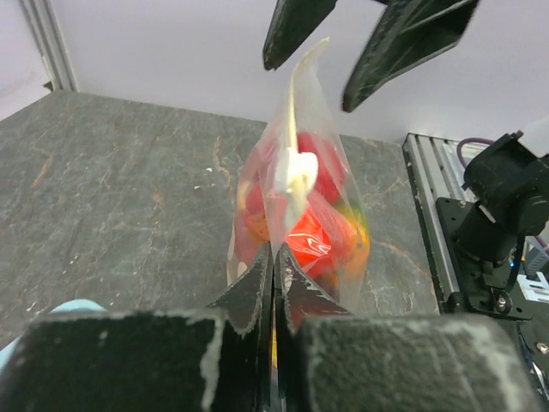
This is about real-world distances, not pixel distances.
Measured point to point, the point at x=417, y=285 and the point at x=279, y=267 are thirty-three centimetres apart.
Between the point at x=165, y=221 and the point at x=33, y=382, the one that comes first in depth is the point at x=33, y=382.
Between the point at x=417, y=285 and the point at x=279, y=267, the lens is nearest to the point at x=279, y=267.
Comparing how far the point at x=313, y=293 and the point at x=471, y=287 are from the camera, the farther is the point at x=471, y=287.
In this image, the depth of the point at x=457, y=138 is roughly sixty-seven centimetres.
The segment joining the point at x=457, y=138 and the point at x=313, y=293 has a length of seventy centimetres.
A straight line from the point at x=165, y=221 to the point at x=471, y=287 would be thirty-eight centimetres long.
